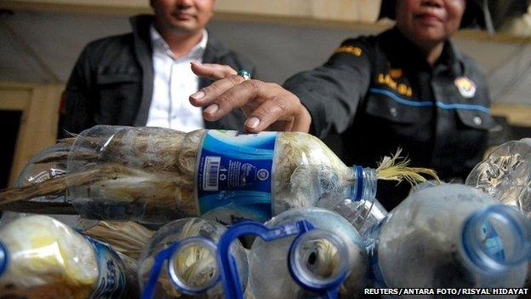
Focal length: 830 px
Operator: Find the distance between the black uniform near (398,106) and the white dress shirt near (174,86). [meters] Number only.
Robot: 0.52
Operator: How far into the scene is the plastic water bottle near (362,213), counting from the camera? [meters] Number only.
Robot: 1.02
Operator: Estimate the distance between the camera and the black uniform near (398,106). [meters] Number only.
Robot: 1.57
